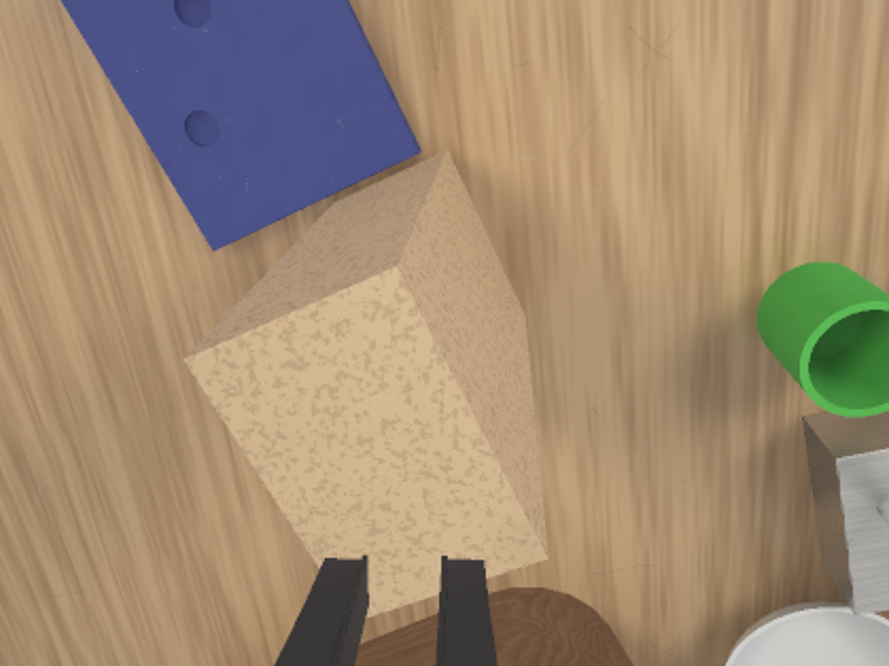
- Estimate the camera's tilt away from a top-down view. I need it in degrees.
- 24°
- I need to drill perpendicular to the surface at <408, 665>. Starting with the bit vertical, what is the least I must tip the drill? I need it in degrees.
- 90°
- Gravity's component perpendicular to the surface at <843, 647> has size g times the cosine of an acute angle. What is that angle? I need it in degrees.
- 0°
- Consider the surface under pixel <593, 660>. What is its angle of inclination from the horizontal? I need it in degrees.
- 89°
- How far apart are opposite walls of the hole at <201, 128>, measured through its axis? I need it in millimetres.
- 15 mm
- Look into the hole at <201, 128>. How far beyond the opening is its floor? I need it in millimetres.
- 4 mm
